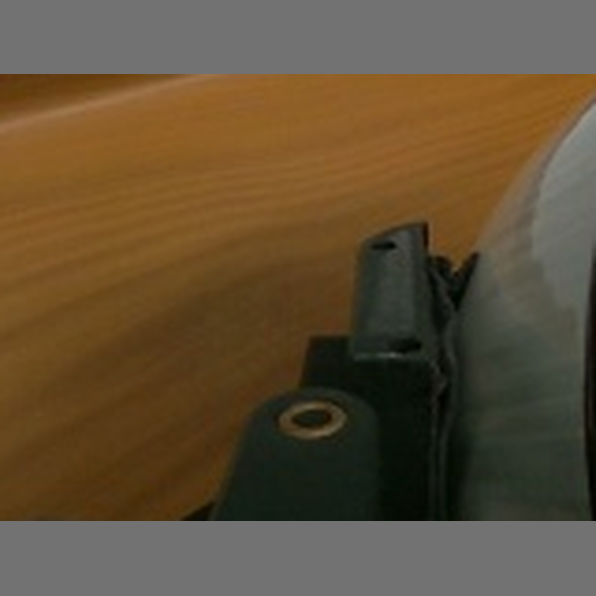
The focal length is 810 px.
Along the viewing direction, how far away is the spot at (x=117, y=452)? 15.3 centimeters
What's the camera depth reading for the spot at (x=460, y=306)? 10.0 centimeters
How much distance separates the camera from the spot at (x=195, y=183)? 18.0 centimeters
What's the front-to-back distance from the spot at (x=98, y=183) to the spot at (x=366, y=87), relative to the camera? 3.0 centimeters
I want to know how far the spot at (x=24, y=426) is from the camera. 15.1 centimeters
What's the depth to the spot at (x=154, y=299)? 16.6 centimeters
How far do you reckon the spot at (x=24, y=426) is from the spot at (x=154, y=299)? 3.4 centimeters
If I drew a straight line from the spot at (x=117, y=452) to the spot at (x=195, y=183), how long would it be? 6.0 centimeters
